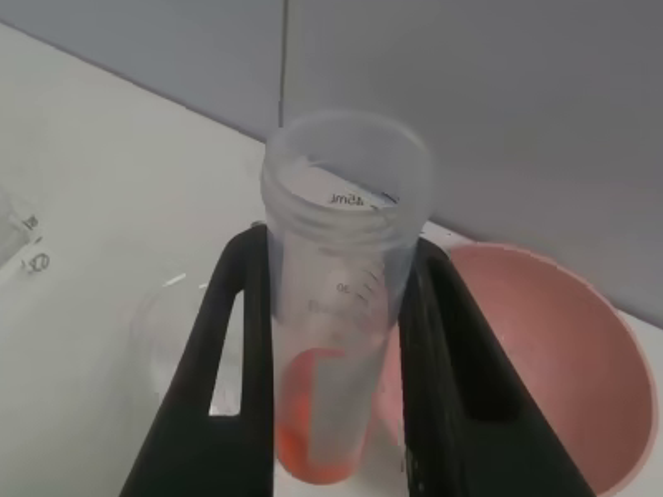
Q: Is it the case that the point at column 58, row 484 is closer to the camera than the point at column 143, row 83?
A. No
B. Yes
A: B
Q: camera to the point at column 43, row 418 longer than camera to the red tube near column 332, row 300?
A. Yes
B. No
A: A
Q: What depth would a depth sensor at the camera report for the point at column 319, row 414?
A. 13.2 cm
B. 23.8 cm
A: A
Q: What's the range from the camera to the point at column 468, row 386?
A. 1.9 cm
B. 3.2 cm
C. 8.9 cm
D. 5.4 cm
A: C
